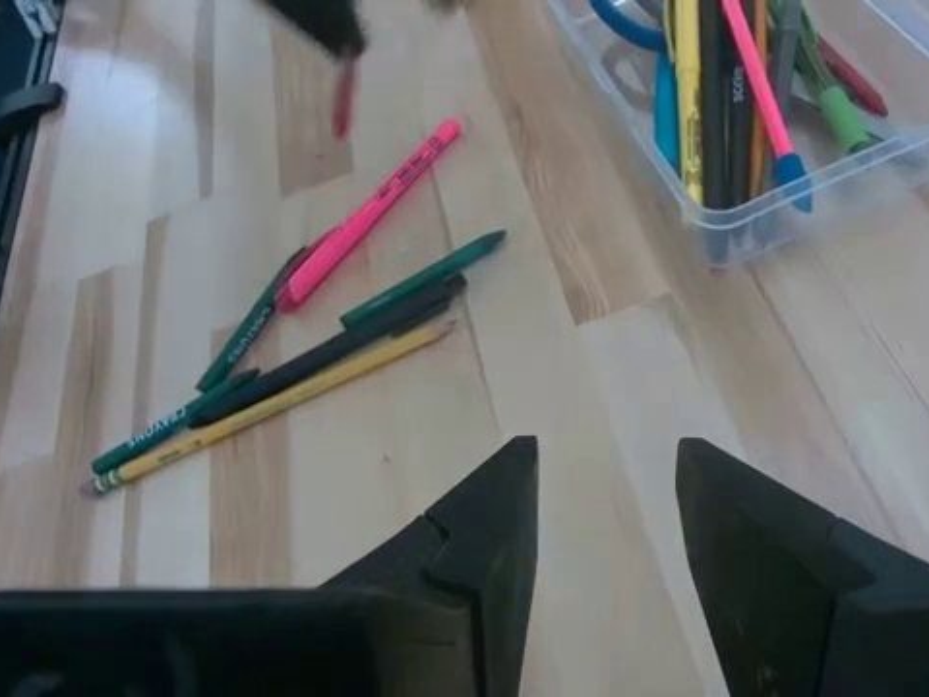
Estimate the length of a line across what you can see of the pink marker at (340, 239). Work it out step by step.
Physical size: about 13.8 cm
Edge pixels: (276, 308), (452, 120)
Size in pixels = sqrt((452 - 276)^2 + (308 - 120)^2) = 258 px
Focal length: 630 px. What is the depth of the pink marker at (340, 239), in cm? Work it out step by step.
Depth = focal length * physical size / size in pixels = 630 * 13.8 / 258 = 33.7 cm
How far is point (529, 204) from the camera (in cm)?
31.3
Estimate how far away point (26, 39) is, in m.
0.52
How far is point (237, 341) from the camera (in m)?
0.31
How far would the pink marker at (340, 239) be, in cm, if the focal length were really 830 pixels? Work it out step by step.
Depth = focal length * physical size / size in pixels = 830 * 13.8 / 258 = 44.4 cm
